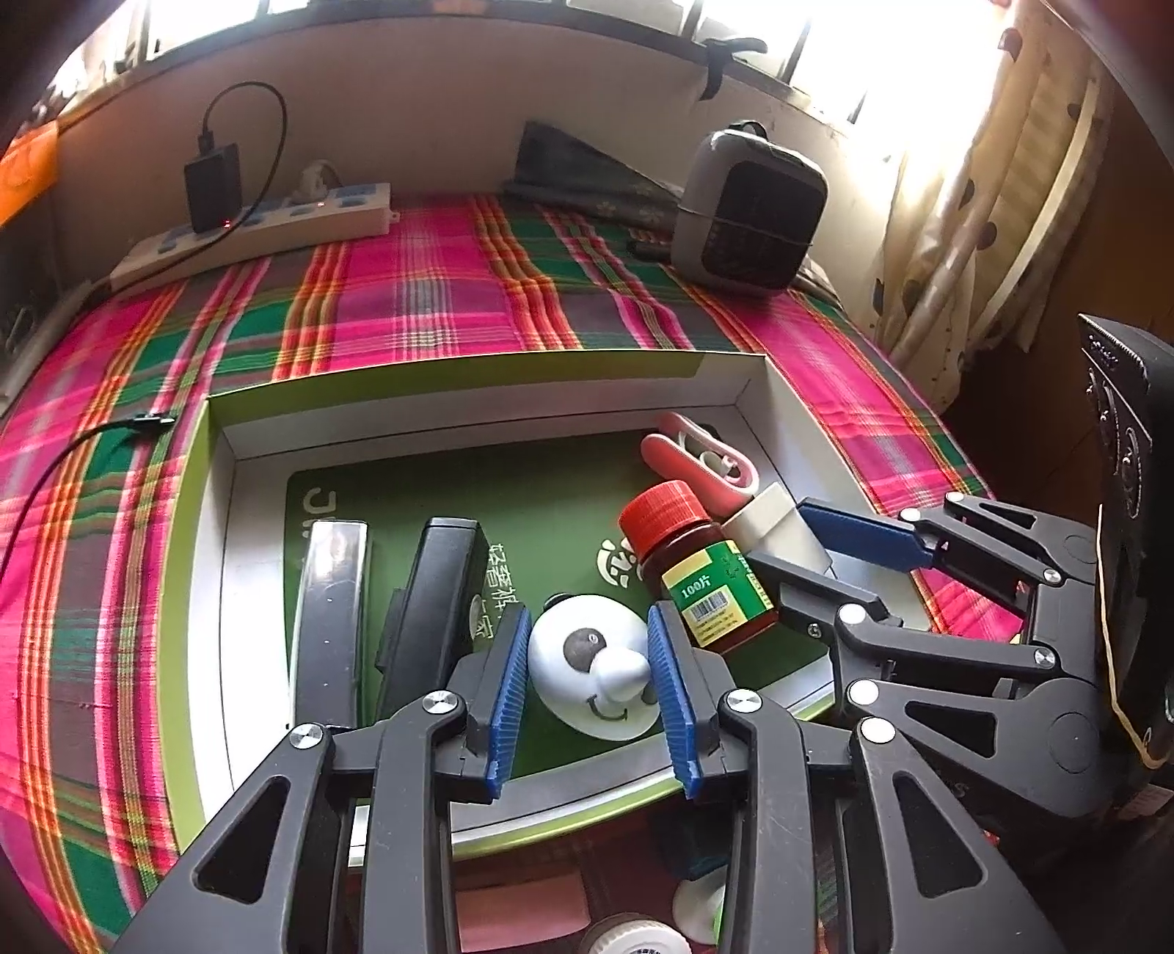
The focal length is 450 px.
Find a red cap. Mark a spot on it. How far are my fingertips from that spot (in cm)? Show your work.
Where the fingertips would meet: pixel (584, 617), depth ≈ 13.1 cm
Red cap: pixel (662, 511), depth ≈ 14.3 cm
Forward = object depth - fingertip depth = 14.3 - 13.1 = 1.2 cm
Right of the fingertips ≈ 2.5 cm
Down from the fingertips ≈ -3.1 cm
Total distance = √(forward² + right² + down²) = √(1.2² + 2.5² + (-3.1)²) = 4.2 cm
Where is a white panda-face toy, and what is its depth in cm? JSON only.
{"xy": [588, 643], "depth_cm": 10.9}
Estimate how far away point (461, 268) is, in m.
0.261
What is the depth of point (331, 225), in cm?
25.0
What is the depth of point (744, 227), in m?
0.275
